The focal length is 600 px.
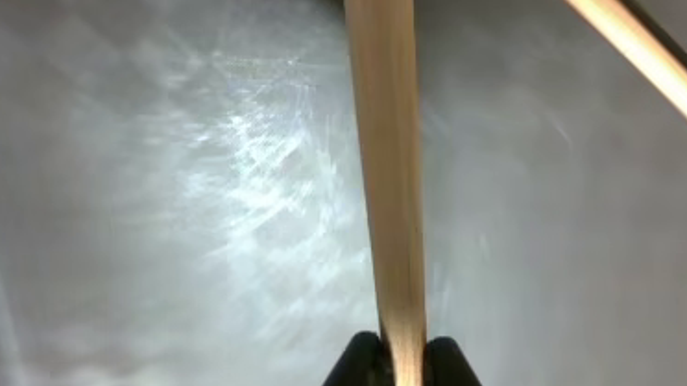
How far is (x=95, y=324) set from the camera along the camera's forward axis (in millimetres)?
172

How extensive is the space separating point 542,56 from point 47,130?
0.374ft

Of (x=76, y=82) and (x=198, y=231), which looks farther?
(x=198, y=231)

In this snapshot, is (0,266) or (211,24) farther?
(0,266)

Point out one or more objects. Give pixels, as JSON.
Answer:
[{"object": "wooden chopstick", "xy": [373, 78]}]

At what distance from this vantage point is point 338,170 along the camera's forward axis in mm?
149

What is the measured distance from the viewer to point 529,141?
5.74 inches

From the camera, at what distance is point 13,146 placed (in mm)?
143

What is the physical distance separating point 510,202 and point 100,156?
0.331 feet

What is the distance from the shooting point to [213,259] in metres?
0.16

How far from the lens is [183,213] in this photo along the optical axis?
154mm

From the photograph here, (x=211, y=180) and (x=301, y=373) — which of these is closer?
(x=211, y=180)

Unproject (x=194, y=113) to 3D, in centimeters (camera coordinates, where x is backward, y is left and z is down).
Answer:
(-14.0, 3.3, -1.8)

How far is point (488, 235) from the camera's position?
0.526 feet

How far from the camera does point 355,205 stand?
154 mm

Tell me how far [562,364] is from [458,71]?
106 millimetres

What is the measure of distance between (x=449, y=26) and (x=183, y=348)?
11.5cm

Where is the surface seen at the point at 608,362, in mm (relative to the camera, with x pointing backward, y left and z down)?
(-188, -85, 55)
